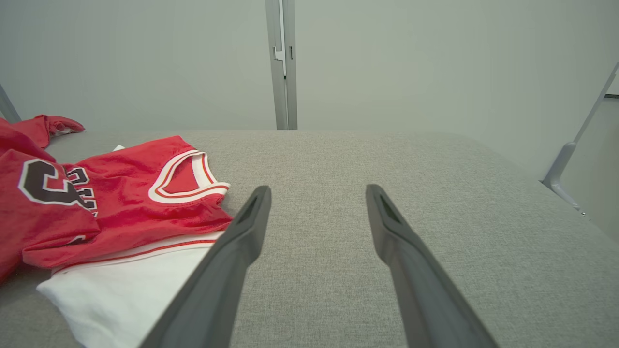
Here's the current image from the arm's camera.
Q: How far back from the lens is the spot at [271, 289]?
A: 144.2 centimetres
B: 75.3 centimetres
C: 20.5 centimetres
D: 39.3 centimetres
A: C
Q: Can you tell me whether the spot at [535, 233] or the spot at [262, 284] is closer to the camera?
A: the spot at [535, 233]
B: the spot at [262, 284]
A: B
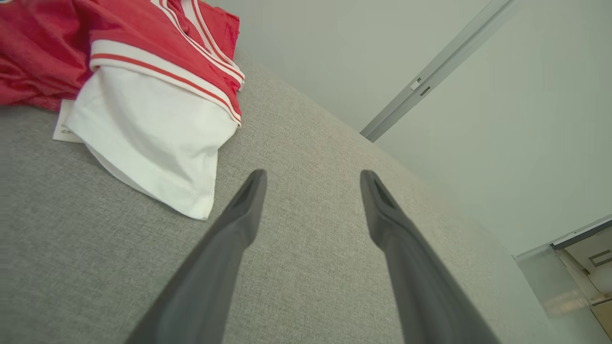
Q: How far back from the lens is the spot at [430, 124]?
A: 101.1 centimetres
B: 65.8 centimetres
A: B
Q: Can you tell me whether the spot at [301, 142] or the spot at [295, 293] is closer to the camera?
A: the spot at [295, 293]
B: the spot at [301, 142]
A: A
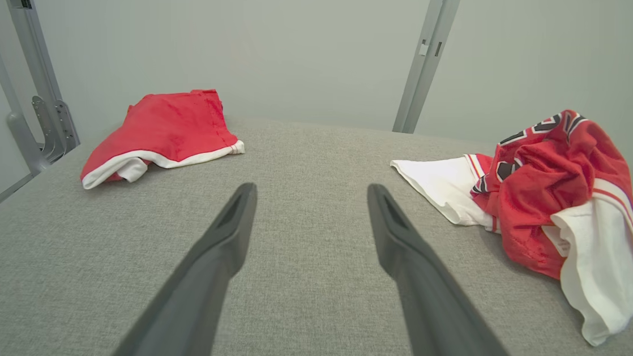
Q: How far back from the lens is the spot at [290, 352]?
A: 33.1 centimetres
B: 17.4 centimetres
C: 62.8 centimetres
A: B
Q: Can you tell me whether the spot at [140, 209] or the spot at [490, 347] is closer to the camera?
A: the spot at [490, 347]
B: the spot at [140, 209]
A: A
